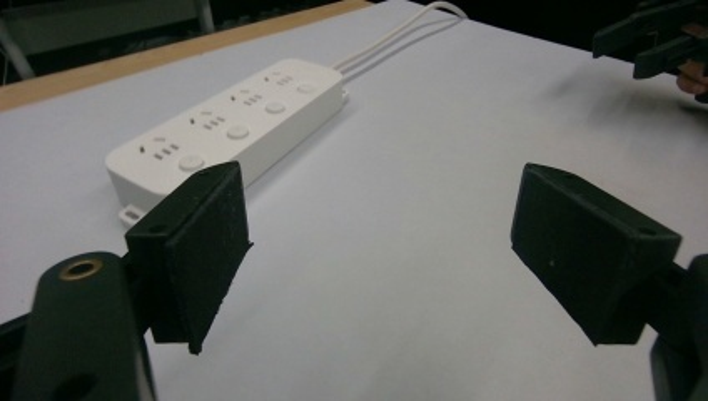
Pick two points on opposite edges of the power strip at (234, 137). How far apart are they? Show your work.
True size ≈ 19.7 cm
Edge pixels: (121, 198), (341, 82)
Apparent size = √((341 - 121)² + (198 - 82)²) = 249 px
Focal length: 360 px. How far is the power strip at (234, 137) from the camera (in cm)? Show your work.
Distance from the camera = focal length × true size / apparent size = 360 × 19.7 / 249 = 28.5 cm
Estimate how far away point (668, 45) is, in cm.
30.7
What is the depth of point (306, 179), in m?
0.27
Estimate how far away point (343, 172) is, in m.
0.28
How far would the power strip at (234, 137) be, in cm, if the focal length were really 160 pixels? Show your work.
Distance from the camera = focal length × true size / apparent size = 160 × 19.7 / 249 = 12.7 cm
